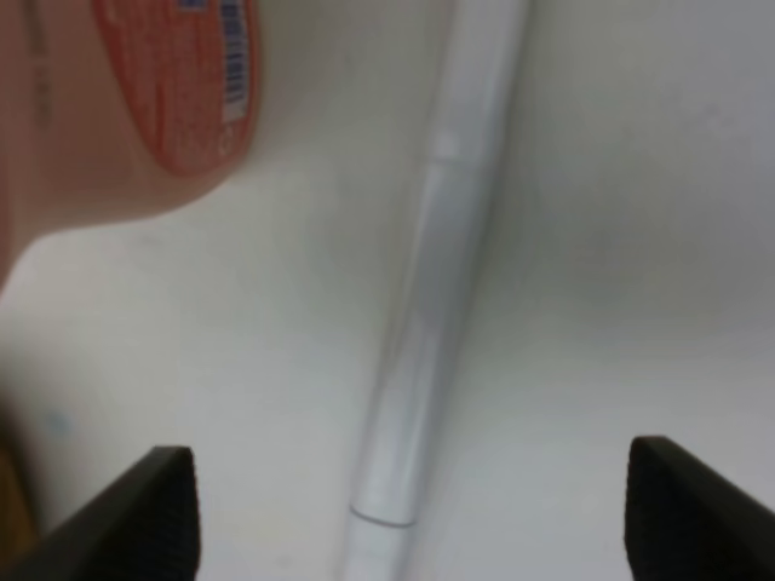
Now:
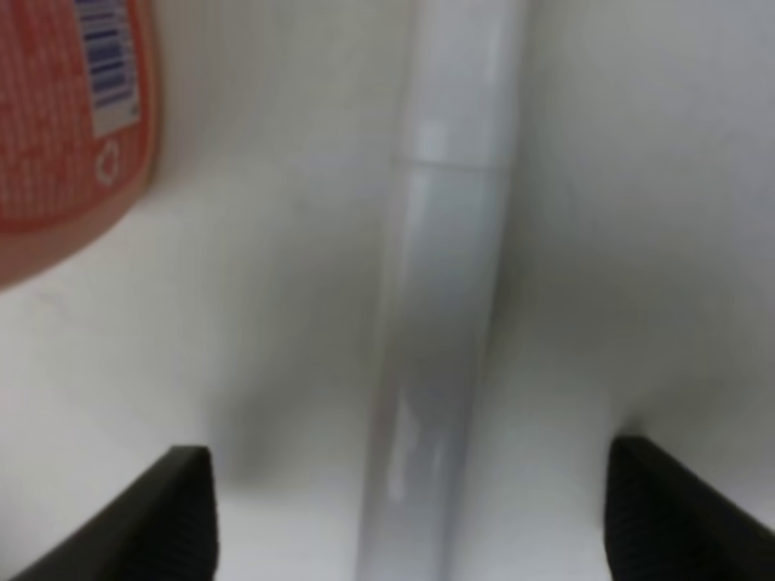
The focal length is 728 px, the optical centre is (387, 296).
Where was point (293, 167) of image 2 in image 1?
[345, 158]
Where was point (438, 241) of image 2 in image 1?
[446, 218]
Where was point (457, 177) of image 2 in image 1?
[462, 172]
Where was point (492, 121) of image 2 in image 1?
[489, 134]
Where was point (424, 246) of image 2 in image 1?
[435, 221]
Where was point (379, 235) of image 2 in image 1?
[403, 212]
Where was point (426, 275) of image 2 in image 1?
[436, 243]
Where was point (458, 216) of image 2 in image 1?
[461, 200]
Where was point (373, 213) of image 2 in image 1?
[400, 195]
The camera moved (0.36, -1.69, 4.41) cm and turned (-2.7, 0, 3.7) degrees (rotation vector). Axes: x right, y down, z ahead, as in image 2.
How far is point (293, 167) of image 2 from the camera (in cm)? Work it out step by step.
Same point in image 1: (345, 158)
Lens distortion: small
Corrected for the turn = (345, 158) rotated by (2.7, 0, -3.7) degrees = (335, 125)
Shift in x = 335 - 293 = 42 px
Pixels from centre = 335 - 387 = -52 px
Depth = (focal length * move right - pixels from centre * move ahead) / shift = (728 * 0.36 - (-52) * 4.41) / 42 = (262.08 - (-229.32)) / 42 = 491.4 / 42 = 11.7 cm
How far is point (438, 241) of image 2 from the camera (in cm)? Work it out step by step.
Same point in image 1: (446, 218)
Lens distortion: small
Corrected for the turn = (446, 218) rotated by (2.7, 0, -3.7) degrees = (440, 179)
Shift in y = 179 - 241 = -62 px
Pixels from centre = 179 - 296 = -117 px
Depth = (focal length * move down - pixels from centre * move ahead) / shift = (728 * (-1.69) - (-117) * 4.41) / (-62) = (-1230.32 - (-515.97)) / (-62) = -714.35 / (-62) = 11.5 cm
